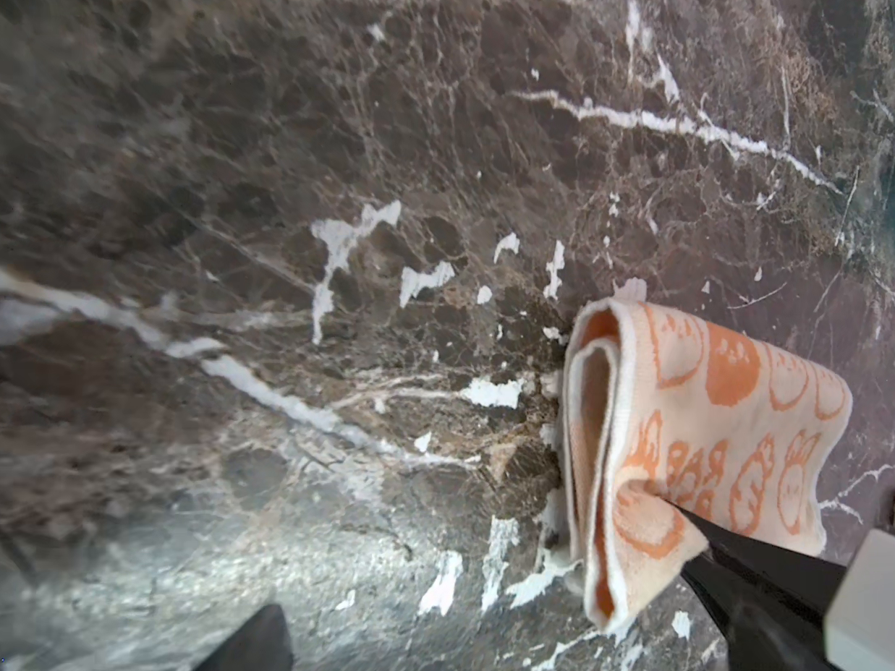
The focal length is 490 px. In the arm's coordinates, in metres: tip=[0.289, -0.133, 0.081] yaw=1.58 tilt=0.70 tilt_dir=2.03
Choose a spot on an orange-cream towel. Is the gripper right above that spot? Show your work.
Orange-cream towel: at (715, 411)
Spot straight below the gripper: (356, 493)
Offset right in the image ≈ 0.167 m
Offset up in the image ≈ 0.000 m
Image right, in the arm's axes = (cos(yaw), sin(yaw)) = (cos(1.58), sin(1.58)) = (-0.009, 1.000)
Image up, in the arm's axes = (-sin(yaw), cos(yaw)) = (-1.000, -0.009)
Move = offset right · image right + offset up · image up = 0.167 · (-0.009, 1.000) + 0.000 · (-1.000, -0.009) = (-0.002, 0.167) m
Target = tip + move = (0.289, -0.133) + (-0.002, 0.167) = (0.287, 0.034) m
Distance to move = √((-0.002)² + 0.167²) = 0.167 m
Lined up (within 0.02 m)? 0.167 ≥ 0.02, so no
